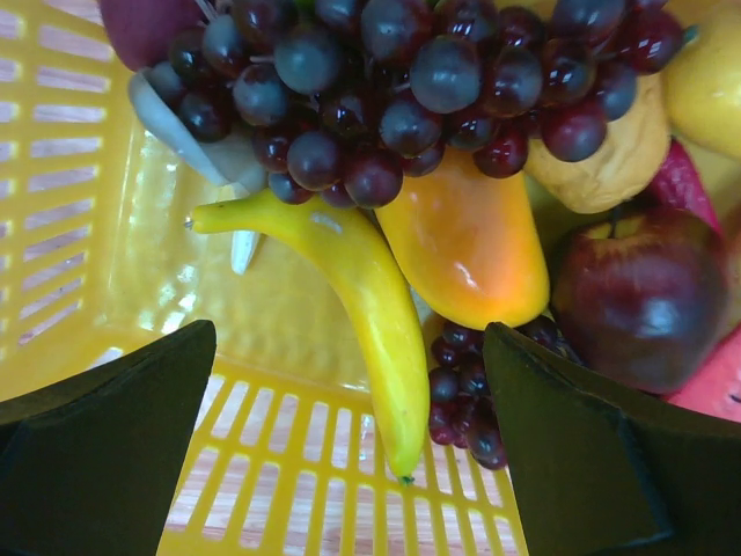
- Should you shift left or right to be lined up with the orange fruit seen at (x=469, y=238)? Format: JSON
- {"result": "right"}
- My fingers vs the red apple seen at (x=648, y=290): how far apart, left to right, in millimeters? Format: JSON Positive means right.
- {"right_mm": 120}
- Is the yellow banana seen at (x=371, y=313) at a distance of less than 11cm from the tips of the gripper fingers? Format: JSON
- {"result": true}
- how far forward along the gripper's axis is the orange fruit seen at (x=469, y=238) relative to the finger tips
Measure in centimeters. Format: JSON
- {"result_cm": 4.9}
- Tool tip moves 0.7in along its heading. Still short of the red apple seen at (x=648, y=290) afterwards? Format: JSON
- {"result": true}
